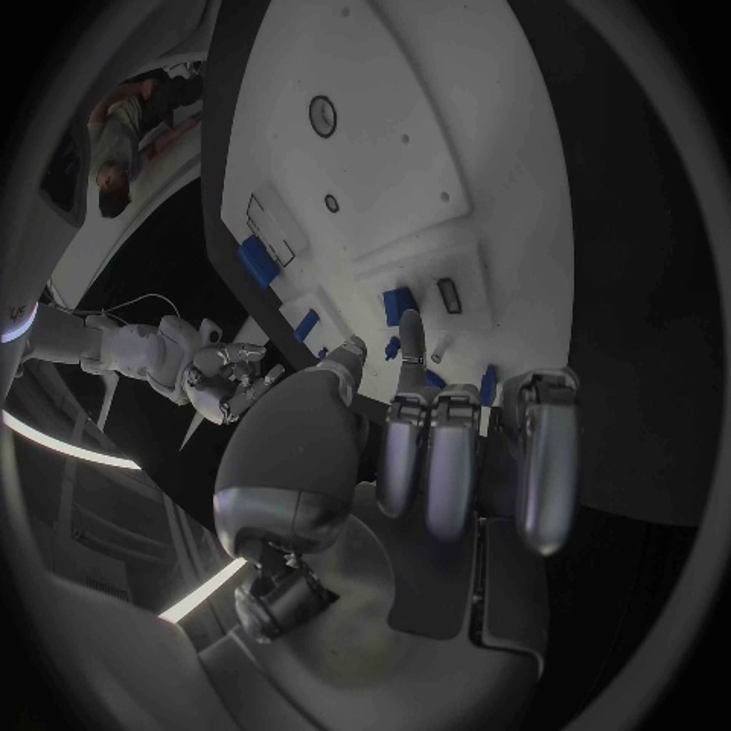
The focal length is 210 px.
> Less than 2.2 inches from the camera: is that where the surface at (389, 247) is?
no
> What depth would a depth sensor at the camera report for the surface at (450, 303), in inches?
Its depth is about 5.0 inches.
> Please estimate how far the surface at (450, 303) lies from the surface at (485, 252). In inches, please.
About 1.5 inches apart.
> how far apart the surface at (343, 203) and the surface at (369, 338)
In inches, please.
About 5.4 inches.
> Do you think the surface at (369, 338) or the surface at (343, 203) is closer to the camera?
The surface at (343, 203) sits closer.
